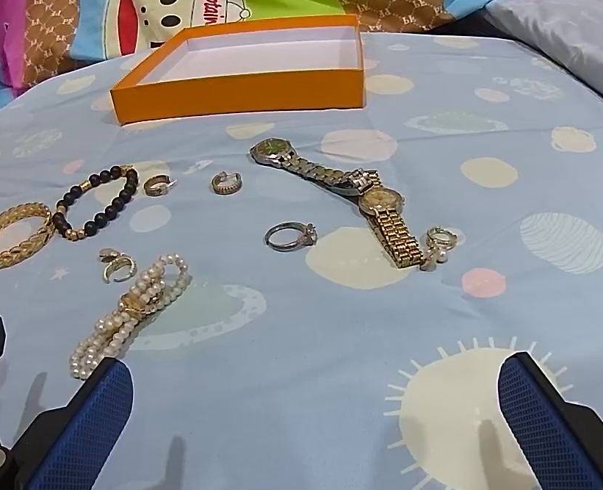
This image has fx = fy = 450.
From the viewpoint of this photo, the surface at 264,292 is 7.8 in away.
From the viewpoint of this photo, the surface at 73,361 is 6.9 in away.
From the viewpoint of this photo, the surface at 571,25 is 16.2 in away.
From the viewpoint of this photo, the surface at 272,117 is 13.0 in away.
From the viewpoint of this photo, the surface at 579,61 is 14.0 in away.
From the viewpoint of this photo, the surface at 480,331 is 6.7 in away.
